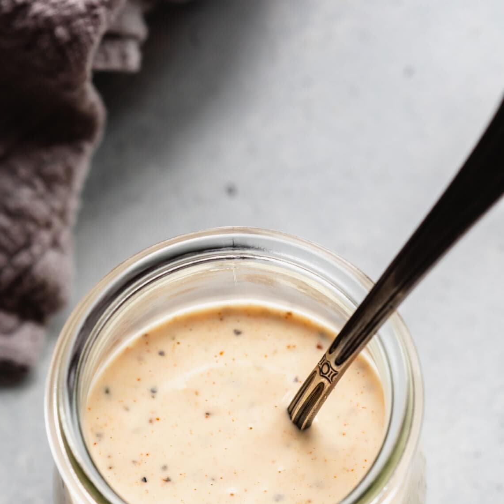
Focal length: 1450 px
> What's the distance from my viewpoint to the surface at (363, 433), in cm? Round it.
31 centimeters
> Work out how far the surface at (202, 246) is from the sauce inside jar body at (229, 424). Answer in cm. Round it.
4 centimeters
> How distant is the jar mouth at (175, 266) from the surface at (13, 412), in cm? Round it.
8 centimeters
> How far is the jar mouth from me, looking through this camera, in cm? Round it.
31 centimeters
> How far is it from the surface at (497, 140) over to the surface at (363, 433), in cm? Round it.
8 centimeters
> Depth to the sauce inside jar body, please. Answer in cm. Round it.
31 centimeters
